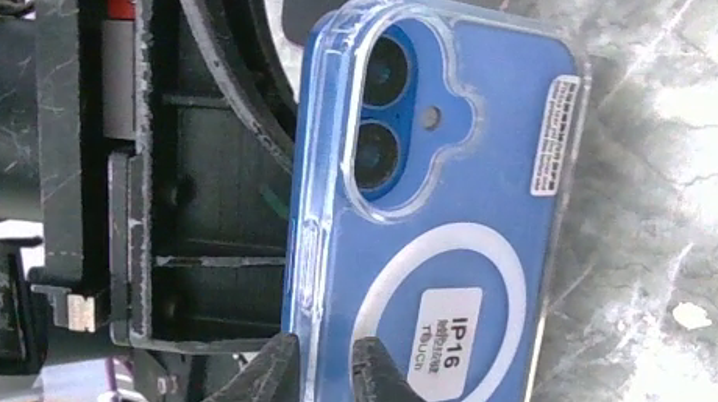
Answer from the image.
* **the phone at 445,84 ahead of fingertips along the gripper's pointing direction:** 3.9 centimeters
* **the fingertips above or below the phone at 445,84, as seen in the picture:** below
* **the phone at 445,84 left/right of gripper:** right
